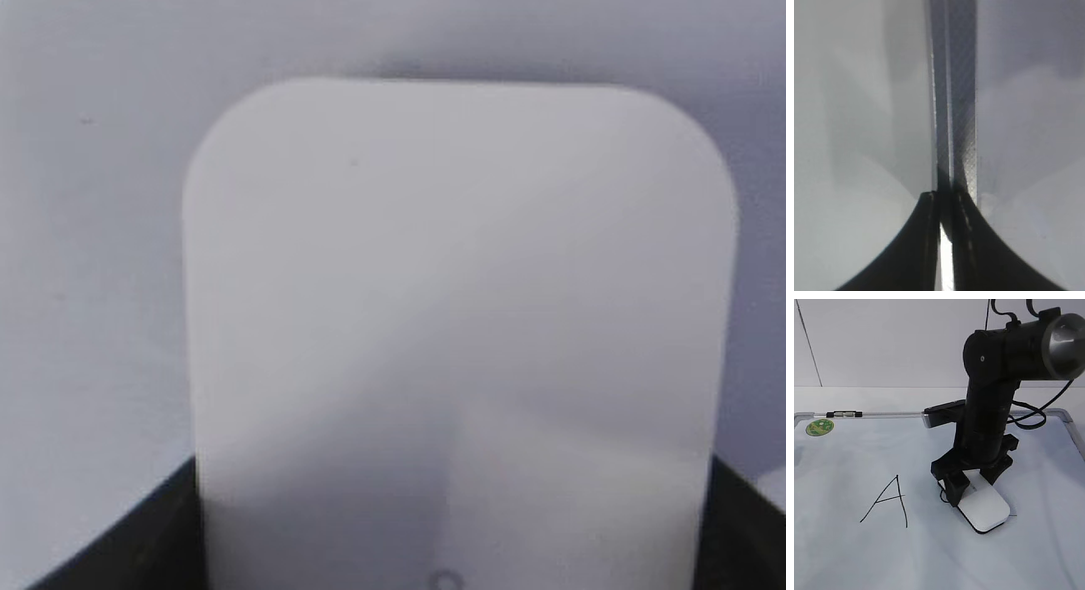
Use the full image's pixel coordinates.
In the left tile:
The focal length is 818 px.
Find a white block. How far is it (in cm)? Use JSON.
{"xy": [459, 406], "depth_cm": 9.6}
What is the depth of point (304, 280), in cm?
9.3
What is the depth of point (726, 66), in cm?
11.2
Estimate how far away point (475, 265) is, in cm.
9.2
